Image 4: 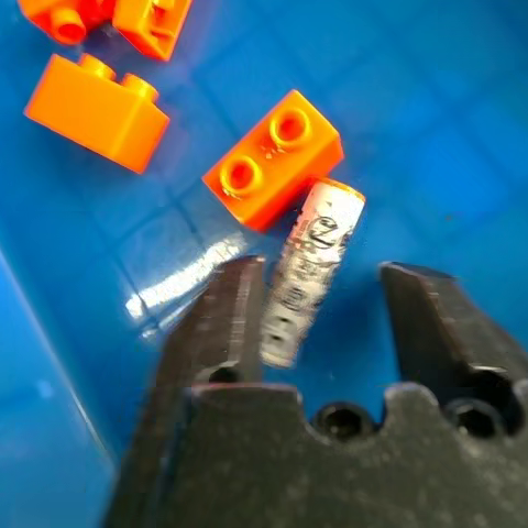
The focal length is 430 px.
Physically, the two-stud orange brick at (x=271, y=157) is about 0.031 metres in length.
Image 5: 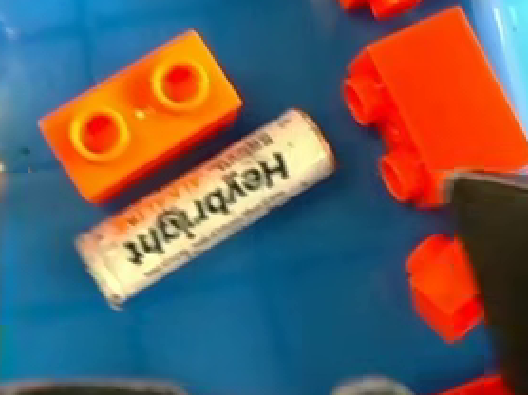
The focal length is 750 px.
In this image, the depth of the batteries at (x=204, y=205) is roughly 0.129 metres.
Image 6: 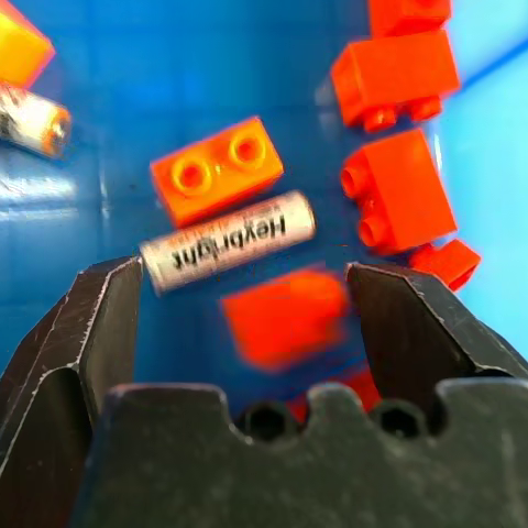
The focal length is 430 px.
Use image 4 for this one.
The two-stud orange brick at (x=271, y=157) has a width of 0.020 metres.
